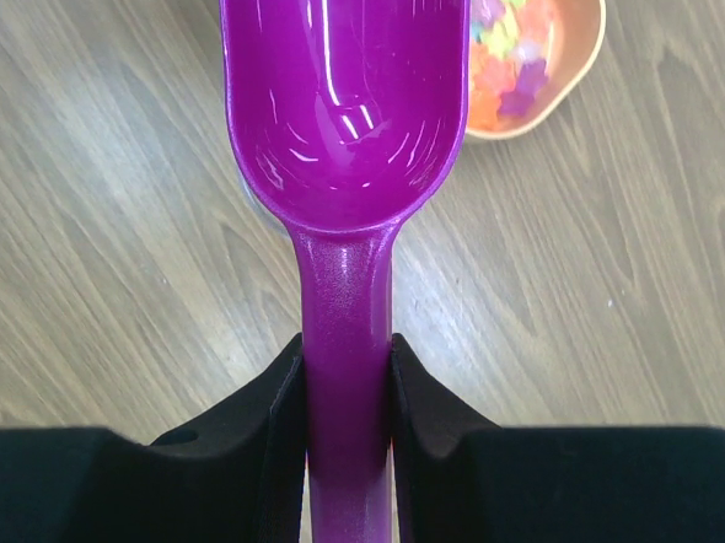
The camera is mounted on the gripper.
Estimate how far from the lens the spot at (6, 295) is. Approx. 27.5 cm.
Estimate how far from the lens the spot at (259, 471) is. Approx. 7.3 cm.
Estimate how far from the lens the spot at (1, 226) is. Approx. 26.9 cm.
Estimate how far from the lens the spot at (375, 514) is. Approx. 13.0 cm.
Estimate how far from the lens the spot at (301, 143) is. Approx. 11.9 cm.
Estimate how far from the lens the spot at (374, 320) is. Approx. 11.9 cm.
